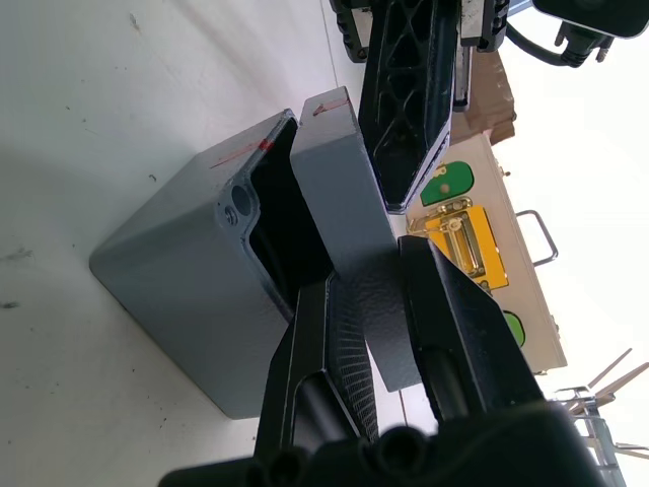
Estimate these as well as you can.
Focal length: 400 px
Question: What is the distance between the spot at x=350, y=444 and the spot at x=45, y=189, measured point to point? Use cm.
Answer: 8.6cm

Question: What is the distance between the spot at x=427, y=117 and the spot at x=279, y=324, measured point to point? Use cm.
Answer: 7.1cm

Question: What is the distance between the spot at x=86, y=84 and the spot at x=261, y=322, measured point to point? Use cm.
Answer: 8.0cm

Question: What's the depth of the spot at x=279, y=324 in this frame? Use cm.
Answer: 10.5cm

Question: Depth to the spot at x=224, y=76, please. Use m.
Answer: 0.184m

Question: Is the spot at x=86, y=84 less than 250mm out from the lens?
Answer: yes

